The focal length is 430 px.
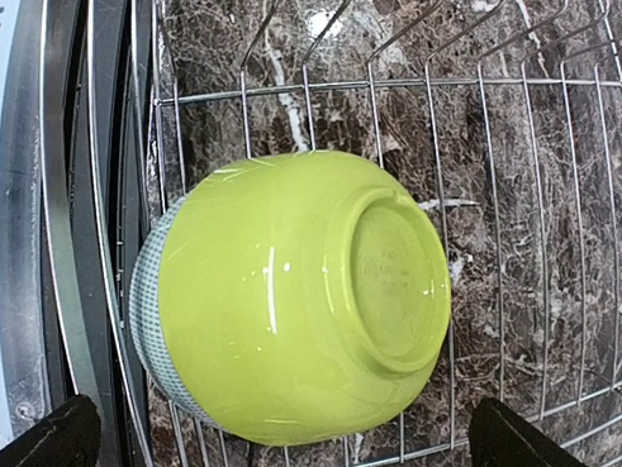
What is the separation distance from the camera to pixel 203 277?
120mm

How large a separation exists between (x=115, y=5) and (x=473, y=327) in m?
0.27

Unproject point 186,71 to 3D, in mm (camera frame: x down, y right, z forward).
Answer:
(-84, -64, 209)

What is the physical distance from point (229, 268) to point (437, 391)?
172 mm

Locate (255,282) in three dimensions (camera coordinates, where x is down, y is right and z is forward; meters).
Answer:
(0.013, -0.015, 0.114)

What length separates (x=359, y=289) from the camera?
121mm

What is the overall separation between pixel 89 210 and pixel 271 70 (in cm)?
12.1

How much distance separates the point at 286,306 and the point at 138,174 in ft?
0.45

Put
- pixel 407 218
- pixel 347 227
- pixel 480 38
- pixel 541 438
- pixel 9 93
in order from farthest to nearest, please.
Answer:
pixel 480 38, pixel 9 93, pixel 407 218, pixel 347 227, pixel 541 438

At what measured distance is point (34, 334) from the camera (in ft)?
0.65

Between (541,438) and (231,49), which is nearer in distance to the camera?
(541,438)

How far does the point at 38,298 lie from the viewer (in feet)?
0.66

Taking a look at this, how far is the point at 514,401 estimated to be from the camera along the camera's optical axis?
0.24 metres

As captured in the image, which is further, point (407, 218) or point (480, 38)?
point (480, 38)

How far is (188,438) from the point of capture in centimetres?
21.6

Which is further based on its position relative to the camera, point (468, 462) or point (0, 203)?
point (468, 462)

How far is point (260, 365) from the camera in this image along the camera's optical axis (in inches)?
4.50

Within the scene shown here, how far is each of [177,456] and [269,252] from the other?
0.554ft

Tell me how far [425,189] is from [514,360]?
0.398 ft

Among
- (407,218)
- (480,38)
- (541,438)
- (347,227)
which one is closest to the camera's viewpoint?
(541,438)

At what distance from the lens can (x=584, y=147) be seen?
244 millimetres

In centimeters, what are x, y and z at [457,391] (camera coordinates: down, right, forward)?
(9.4, 8.7, 23.6)

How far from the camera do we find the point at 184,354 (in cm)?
12.2
